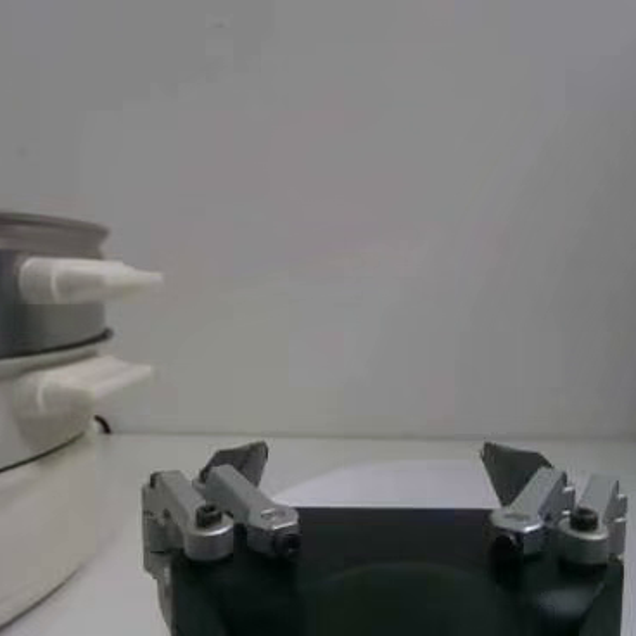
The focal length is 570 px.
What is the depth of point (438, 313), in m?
0.641
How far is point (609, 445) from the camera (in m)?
0.638
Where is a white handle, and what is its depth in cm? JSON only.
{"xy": [64, 389], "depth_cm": 29.0}
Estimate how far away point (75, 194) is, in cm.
64.0
